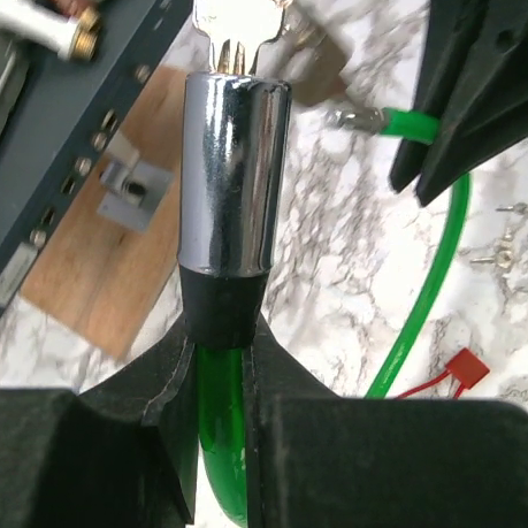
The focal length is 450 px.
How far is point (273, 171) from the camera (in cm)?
8.8
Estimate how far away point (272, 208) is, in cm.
9.2
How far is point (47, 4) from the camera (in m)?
0.361
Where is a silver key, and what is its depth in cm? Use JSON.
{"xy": [237, 18], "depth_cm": 8.1}
